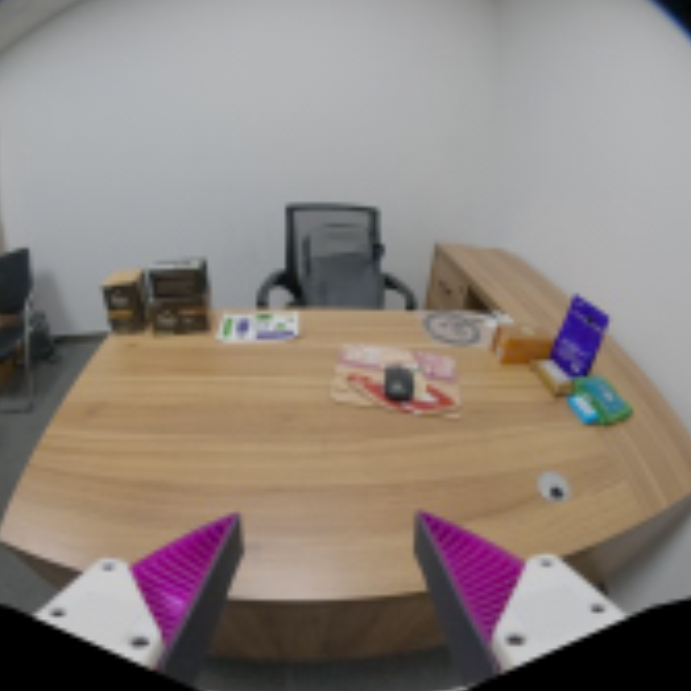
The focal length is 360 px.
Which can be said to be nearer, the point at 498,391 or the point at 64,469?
the point at 64,469

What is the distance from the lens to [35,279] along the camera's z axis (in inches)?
69.15

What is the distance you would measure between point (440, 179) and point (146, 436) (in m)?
1.903

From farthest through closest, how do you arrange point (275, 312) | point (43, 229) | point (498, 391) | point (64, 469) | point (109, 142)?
1. point (43, 229)
2. point (109, 142)
3. point (275, 312)
4. point (498, 391)
5. point (64, 469)

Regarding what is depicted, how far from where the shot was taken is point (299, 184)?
180.0 centimetres

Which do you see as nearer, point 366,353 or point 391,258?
point 366,353

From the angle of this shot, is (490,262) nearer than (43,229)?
Yes

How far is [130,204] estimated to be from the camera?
169.3 cm

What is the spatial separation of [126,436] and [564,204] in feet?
5.692

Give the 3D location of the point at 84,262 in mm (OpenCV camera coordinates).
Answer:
(-1625, -575, 1803)

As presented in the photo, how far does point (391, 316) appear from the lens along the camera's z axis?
3.188ft

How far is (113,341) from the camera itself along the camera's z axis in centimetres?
78.6

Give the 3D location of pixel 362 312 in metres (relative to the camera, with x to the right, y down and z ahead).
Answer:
(0.045, -0.090, 0.976)

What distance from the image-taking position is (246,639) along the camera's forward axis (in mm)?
538

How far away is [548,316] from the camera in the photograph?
1.104 m

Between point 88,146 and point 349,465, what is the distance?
221.7 centimetres

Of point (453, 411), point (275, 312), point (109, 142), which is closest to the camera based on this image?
point (453, 411)

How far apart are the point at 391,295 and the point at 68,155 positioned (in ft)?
7.562

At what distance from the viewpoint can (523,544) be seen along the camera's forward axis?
1.407 feet

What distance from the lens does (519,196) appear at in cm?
163.4

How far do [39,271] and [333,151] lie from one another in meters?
2.053

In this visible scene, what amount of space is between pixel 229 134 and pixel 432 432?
5.821ft

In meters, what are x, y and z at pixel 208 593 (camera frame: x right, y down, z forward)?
(-0.044, 0.079, 0.090)
